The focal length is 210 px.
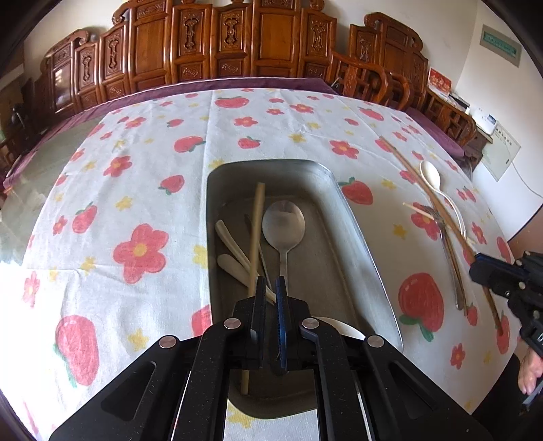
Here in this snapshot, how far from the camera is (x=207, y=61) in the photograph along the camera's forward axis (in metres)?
0.806

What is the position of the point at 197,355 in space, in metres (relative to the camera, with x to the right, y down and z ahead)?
(-0.026, 0.043, 0.060)

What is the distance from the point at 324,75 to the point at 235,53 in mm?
528

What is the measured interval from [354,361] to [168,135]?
395 millimetres

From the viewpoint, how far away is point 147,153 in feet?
0.920

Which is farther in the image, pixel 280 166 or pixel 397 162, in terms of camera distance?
pixel 397 162

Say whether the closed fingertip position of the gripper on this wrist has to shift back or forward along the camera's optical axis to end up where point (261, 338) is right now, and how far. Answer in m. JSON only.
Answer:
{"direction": "back", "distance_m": 0.054}

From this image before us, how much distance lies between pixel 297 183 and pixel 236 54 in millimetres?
1083

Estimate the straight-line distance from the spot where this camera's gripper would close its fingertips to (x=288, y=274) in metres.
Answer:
0.061

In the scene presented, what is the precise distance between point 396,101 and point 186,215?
0.969 m

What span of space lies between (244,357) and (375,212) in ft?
0.801

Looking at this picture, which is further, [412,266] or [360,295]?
[412,266]

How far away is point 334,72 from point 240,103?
2.893 ft

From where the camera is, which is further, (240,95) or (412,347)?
(240,95)

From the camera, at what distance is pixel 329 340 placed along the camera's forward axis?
0.068 m

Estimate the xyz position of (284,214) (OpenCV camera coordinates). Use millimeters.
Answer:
(13, -16, 202)

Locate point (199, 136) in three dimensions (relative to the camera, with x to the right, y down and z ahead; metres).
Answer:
(-0.121, -0.159, 0.311)

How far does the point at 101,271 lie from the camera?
167 mm

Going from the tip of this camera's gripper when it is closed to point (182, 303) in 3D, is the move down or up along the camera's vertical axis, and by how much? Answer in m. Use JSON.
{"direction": "down", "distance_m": 0.030}

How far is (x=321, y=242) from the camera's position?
0.700 feet

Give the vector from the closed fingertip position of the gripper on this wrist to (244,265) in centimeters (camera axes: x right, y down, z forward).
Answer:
(-2.3, -0.5, 4.9)

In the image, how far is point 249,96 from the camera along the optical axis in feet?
1.428

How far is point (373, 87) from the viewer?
637 millimetres

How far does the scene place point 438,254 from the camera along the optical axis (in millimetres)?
221

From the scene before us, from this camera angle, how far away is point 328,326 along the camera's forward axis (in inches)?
3.01

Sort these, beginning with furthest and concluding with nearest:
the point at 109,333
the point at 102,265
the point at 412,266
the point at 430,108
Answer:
the point at 430,108
the point at 412,266
the point at 102,265
the point at 109,333

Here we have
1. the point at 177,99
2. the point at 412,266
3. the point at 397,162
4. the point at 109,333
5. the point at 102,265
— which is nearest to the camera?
the point at 109,333
